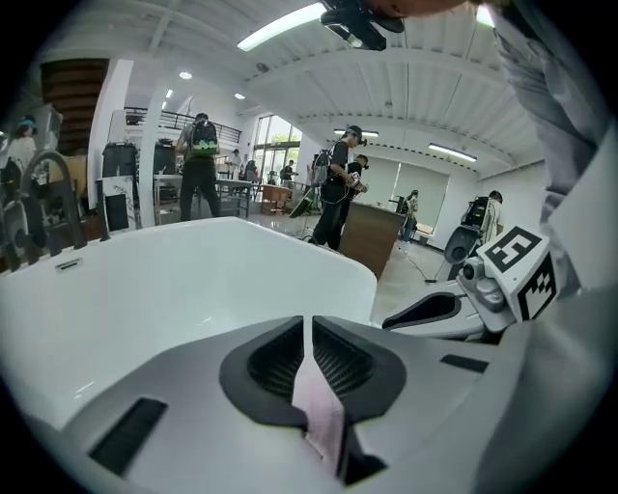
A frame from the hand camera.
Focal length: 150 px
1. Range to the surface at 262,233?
60.6 centimetres
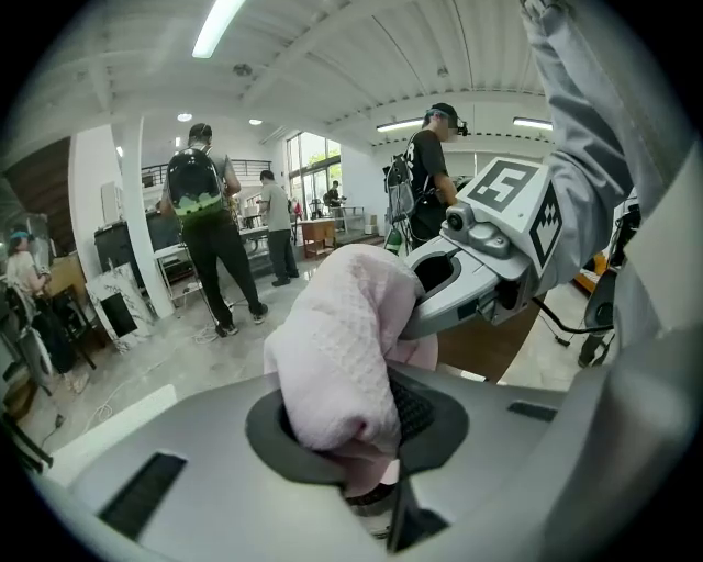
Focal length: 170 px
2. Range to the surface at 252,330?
132.5 centimetres
